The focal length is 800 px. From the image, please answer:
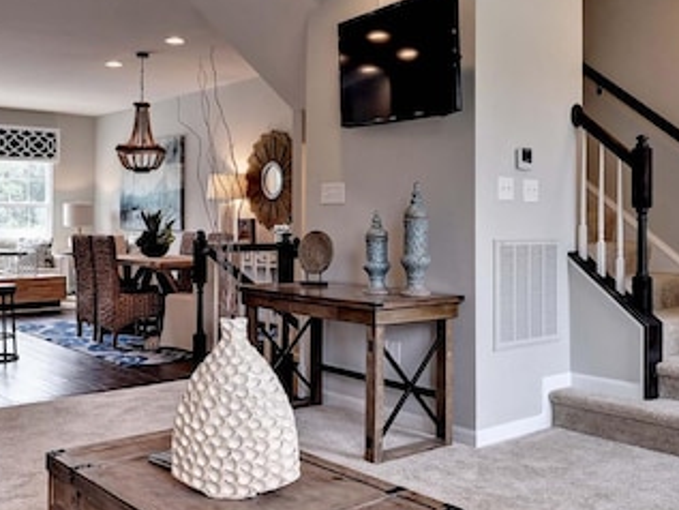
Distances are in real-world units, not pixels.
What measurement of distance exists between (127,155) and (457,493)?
606cm

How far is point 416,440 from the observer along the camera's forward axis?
4.25m

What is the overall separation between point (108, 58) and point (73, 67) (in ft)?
2.26

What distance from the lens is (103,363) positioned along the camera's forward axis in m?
6.55

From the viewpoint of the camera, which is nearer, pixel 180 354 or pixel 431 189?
pixel 431 189

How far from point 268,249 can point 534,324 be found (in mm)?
1856

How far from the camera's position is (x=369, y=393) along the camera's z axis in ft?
12.5

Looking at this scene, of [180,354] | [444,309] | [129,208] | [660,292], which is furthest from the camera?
[129,208]

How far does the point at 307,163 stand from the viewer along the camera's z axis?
5.24 metres

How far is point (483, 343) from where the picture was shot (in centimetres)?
418

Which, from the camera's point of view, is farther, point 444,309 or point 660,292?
point 660,292

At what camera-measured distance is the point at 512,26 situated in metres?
4.37

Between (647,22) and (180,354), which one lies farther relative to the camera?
(180,354)

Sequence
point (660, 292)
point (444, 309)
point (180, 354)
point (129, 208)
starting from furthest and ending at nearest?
point (129, 208), point (180, 354), point (660, 292), point (444, 309)

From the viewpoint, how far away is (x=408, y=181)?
4542 millimetres

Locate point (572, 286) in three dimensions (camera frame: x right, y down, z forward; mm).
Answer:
(1364, 188, 4694)

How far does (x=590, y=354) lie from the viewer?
4.61 meters

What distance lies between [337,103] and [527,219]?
4.51 feet

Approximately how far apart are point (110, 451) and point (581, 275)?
3.20 m

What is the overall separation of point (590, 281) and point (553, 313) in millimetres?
275

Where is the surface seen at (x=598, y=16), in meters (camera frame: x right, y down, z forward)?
(1.84, -1.69, 5.89)

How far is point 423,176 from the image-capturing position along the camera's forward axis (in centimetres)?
445

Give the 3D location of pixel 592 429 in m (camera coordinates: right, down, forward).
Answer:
(1.39, 0.96, 4.35)
